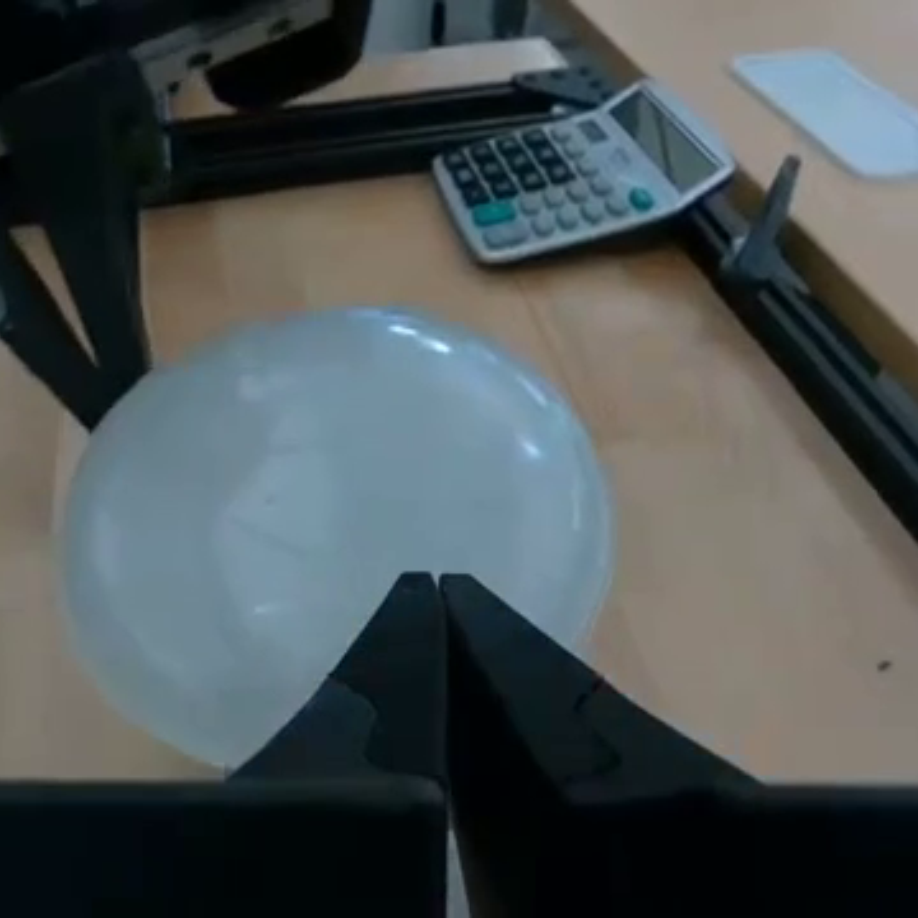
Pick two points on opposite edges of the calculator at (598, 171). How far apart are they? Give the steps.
Real size ≈ 14.9 cm
Edges: (454, 224), (712, 130)
Size in the image = √((712 − 454)² + (224 − 130)²) = 275 px
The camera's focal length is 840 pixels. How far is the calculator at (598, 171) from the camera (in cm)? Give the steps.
Distance = focal length × real size ÷ size in the image = 840 × 14.9 ÷ 275 = 45.5 cm
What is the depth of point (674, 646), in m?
0.299
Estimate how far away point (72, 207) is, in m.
0.184
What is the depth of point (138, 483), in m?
0.148
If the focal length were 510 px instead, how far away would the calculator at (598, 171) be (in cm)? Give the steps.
Distance = focal length × real size ÷ size in the image = 510 × 14.9 ÷ 275 = 27.6 cm
